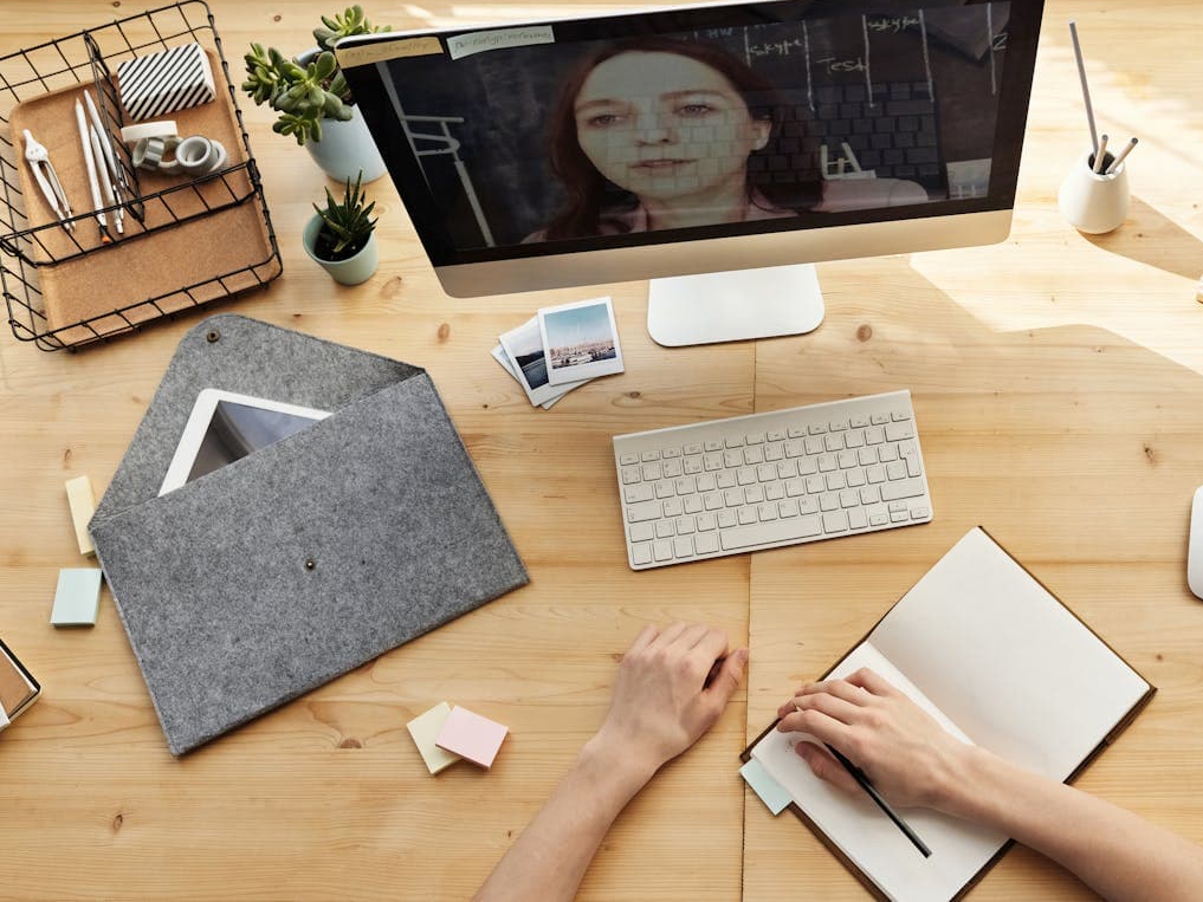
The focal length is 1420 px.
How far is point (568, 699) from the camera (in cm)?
123.9
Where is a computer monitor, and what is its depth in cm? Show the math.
Location: (706, 145)
Edge pixels: (390, 169), (1021, 115)
Span in the image = sqrt((1021 - 390)^2 + (169 - 115)^2) = 633 px
Actual span ≈ 52.0 cm
Depth = focal length * actual span / span in the image = 1420 * 52.0 / 633 = 116.7 cm
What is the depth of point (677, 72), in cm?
112.0
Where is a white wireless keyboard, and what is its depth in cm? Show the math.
Location: (769, 479)
Edge pixels: (621, 503), (918, 454)
Span in the image = sqrt((918 - 621)^2 + (503 - 454)^2) = 301 px
Actual span ≈ 27.6 cm
Depth = focal length * actual span / span in the image = 1420 * 27.6 / 301 = 130.2 cm
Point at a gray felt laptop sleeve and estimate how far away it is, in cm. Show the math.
Location: (292, 530)
Edge pixels: (138, 654), (444, 409)
Span in the image = sqrt((444 - 138)^2 + (654 - 409)^2) = 392 px
Actual span ≈ 35.6 cm
Depth = focal length * actual span / span in the image = 1420 * 35.6 / 392 = 129.0 cm
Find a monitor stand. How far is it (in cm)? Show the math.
Location: (735, 306)
Edge pixels: (647, 315), (822, 297)
Span in the image = sqrt((822 - 647)^2 + (315 - 297)^2) = 176 px
Actual span ≈ 17.3 cm
Depth = focal length * actual span / span in the image = 1420 * 17.3 / 176 = 139.6 cm
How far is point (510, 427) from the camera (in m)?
1.356
